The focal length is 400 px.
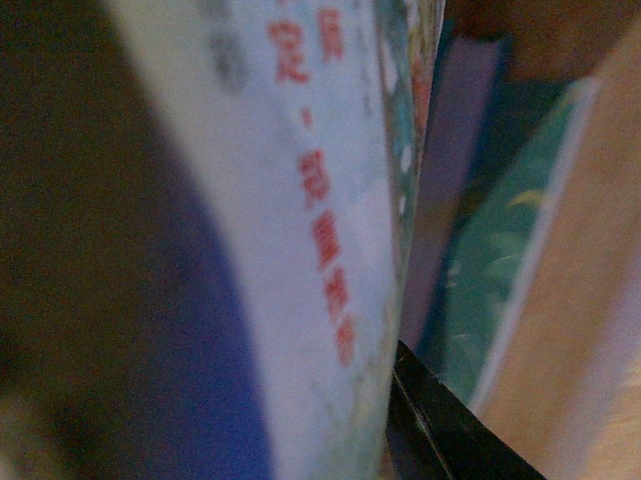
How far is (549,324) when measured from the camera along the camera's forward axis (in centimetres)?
20.6

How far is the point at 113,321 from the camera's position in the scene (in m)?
0.049

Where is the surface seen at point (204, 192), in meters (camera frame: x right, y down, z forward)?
(-0.015, -0.007, 0.052)

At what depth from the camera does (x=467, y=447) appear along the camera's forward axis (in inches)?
2.47

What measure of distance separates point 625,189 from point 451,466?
169mm

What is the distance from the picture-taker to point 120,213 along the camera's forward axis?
0.048 metres

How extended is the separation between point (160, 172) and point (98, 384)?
27mm

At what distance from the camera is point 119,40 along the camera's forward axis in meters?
0.047

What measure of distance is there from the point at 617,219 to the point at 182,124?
19.5 cm

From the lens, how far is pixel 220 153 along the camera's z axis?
0.171 feet

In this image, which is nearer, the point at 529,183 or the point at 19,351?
the point at 19,351

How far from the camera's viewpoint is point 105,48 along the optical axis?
47 millimetres

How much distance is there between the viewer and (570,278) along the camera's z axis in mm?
195

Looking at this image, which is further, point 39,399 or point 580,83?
point 580,83

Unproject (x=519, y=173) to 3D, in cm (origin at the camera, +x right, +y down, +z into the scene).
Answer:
(10.8, -3.9, 21.5)

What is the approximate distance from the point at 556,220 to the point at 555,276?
28 mm

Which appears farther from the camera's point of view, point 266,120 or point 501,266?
point 501,266

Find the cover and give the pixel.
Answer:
[331,199]
